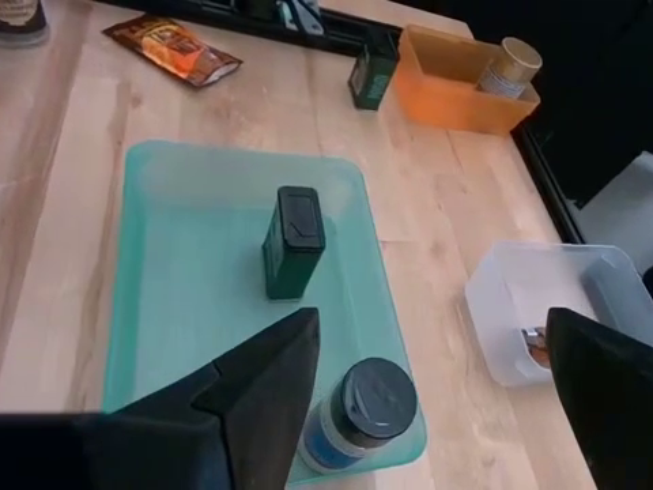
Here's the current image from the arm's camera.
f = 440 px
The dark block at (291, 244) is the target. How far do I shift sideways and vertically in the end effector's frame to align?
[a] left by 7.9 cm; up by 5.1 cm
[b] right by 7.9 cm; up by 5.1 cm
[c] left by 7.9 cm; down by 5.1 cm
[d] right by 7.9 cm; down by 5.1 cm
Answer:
c
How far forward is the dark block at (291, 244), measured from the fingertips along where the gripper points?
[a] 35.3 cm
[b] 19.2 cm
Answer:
b
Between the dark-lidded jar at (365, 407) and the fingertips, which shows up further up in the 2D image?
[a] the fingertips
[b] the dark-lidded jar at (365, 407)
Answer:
a
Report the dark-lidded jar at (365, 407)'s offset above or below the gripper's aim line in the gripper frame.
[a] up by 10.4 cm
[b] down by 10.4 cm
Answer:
b
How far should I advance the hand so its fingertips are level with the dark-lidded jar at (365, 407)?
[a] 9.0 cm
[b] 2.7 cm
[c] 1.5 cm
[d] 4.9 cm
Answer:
a
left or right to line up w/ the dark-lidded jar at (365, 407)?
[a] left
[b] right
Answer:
a
